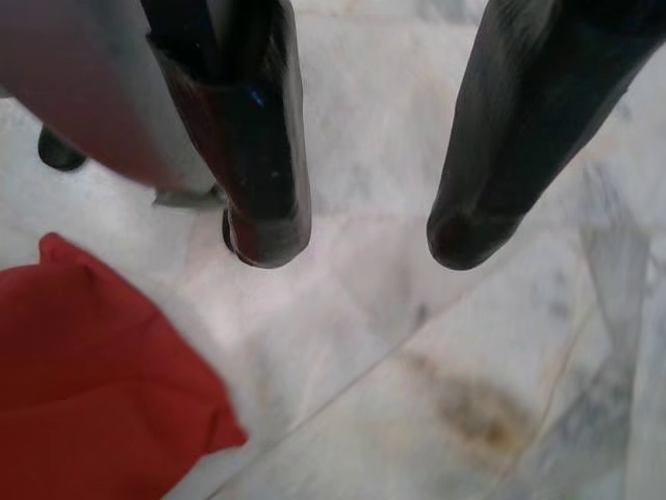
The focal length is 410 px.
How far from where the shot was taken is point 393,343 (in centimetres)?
60.7

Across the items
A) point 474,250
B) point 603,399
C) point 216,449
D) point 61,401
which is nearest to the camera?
point 474,250

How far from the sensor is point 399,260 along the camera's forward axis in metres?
0.61

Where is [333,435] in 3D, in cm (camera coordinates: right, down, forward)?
(-0.4, 26.3, 59.2)

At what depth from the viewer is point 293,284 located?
0.59m

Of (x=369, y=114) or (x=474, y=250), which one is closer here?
(x=474, y=250)

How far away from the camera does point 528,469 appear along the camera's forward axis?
0.62 m

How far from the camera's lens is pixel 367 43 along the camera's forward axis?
615 millimetres

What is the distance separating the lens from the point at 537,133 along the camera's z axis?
2.26 inches

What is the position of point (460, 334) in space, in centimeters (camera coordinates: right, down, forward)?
(18.8, 12.1, 61.8)

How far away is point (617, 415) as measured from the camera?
2.091ft

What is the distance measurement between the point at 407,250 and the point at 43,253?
501mm

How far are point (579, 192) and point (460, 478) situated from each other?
481 mm

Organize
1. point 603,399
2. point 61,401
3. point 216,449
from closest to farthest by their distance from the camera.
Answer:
point 61,401
point 216,449
point 603,399

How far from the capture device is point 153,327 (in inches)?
21.22

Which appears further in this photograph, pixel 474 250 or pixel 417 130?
pixel 417 130

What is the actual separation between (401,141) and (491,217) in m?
0.57

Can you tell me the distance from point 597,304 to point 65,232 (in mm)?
804

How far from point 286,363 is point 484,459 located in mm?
333

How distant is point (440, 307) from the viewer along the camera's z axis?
616 mm

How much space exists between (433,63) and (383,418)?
0.54m

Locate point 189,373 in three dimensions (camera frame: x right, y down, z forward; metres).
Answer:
(-0.192, 0.156, 0.535)
